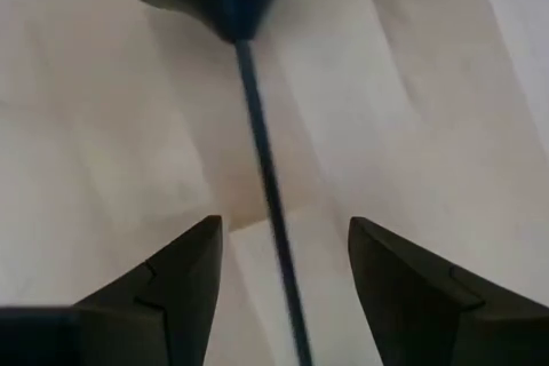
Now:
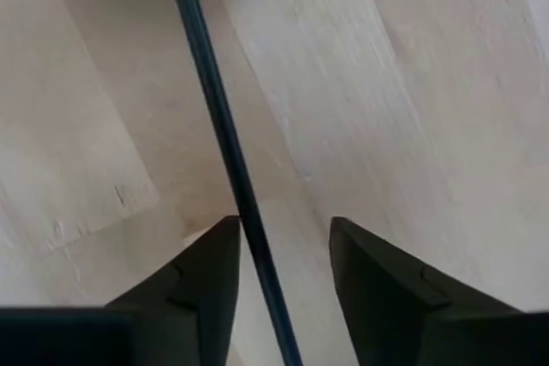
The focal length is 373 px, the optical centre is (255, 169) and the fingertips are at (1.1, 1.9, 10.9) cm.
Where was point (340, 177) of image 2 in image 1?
[360, 190]
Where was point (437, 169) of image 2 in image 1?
[440, 189]
